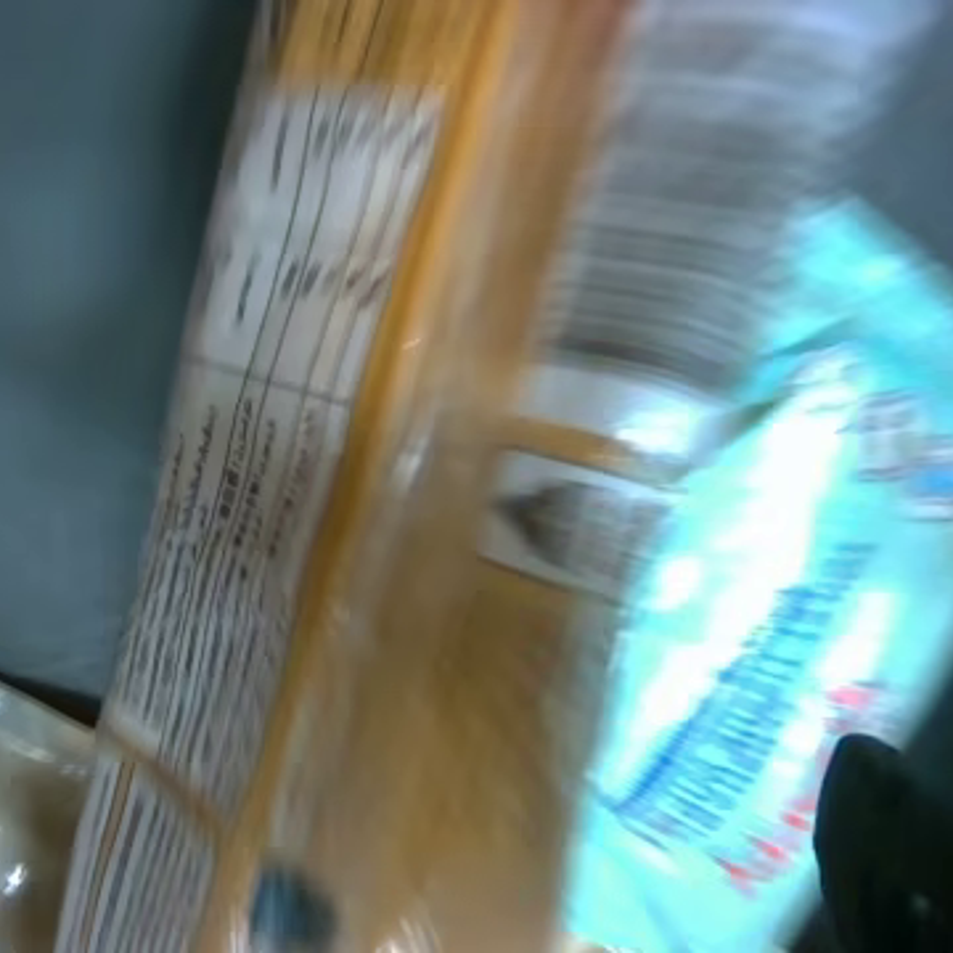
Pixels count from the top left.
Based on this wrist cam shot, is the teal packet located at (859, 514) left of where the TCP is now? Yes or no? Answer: no
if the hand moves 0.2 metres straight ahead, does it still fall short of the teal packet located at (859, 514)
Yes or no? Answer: no
